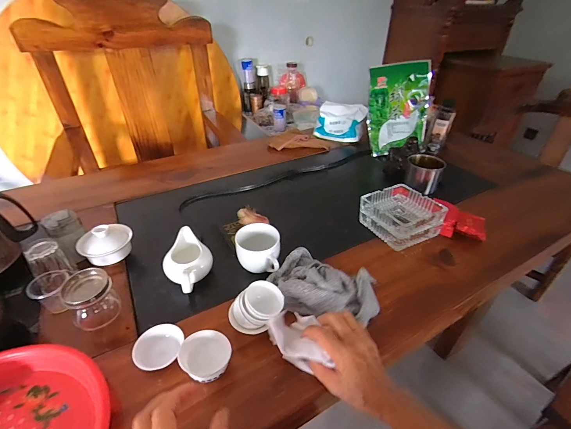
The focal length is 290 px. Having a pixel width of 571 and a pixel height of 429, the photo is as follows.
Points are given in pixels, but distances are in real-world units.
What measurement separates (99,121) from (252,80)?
820 millimetres

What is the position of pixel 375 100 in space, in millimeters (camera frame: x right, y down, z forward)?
(267, -337, 876)

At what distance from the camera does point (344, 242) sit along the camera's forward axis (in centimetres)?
63.5

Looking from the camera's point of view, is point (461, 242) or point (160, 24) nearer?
point (461, 242)

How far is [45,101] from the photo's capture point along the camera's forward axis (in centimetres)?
135.6

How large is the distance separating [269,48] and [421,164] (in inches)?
56.21

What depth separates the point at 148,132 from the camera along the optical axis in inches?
55.07

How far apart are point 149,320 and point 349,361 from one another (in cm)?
30.7

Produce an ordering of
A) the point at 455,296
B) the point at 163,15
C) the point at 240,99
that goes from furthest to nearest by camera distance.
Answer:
the point at 240,99
the point at 163,15
the point at 455,296

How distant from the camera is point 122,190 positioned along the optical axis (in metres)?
0.744

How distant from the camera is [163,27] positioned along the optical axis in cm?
121.3

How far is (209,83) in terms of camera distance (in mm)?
1406

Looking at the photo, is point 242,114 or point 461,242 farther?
point 242,114

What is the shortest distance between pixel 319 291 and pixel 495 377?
1.140m

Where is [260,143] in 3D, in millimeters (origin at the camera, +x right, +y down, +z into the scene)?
(-84, -234, 981)

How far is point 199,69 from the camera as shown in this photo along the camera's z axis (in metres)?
1.382

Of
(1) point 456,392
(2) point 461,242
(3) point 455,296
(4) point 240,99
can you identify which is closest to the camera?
(3) point 455,296

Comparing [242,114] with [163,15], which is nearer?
[163,15]

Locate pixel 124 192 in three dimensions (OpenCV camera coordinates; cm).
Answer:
(-40.1, -5.4, 73.4)

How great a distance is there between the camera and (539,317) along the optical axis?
111.9 centimetres

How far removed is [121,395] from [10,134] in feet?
5.103

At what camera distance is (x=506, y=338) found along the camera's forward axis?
44.50 inches

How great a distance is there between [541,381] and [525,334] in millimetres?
170
